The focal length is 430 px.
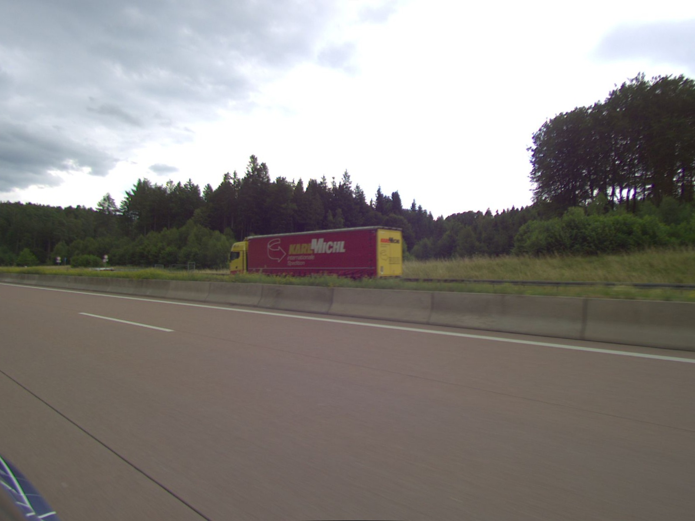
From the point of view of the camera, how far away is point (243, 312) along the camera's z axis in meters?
13.3

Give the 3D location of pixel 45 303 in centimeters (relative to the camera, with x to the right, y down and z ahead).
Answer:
(-1213, 168, 1769)

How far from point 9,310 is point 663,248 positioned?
37548mm

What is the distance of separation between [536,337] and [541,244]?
29.6m

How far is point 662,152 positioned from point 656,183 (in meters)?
5.11

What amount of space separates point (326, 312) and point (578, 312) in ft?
22.6

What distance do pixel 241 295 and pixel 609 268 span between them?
24.6m

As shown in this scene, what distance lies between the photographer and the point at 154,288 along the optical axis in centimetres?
2095

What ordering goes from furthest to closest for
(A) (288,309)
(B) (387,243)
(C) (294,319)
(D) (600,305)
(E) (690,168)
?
(E) (690,168) > (B) (387,243) > (A) (288,309) > (C) (294,319) > (D) (600,305)

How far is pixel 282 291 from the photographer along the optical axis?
14732 millimetres

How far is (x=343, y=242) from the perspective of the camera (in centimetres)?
2856

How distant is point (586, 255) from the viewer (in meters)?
33.7

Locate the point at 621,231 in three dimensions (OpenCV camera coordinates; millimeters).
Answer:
(20949, -2127, 32669)

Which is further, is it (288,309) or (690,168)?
(690,168)

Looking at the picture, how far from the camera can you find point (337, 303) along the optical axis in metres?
12.9

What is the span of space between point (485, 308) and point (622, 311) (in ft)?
8.91

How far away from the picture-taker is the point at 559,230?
34.8 metres

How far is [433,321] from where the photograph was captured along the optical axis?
1053 centimetres

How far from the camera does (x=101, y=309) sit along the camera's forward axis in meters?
15.0

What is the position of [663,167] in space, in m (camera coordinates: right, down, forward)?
(52.13, -14.91, 70.32)

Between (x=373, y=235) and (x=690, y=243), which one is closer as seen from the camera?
(x=373, y=235)

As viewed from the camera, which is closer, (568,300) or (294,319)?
(568,300)

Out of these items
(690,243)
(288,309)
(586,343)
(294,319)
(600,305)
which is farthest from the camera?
(690,243)
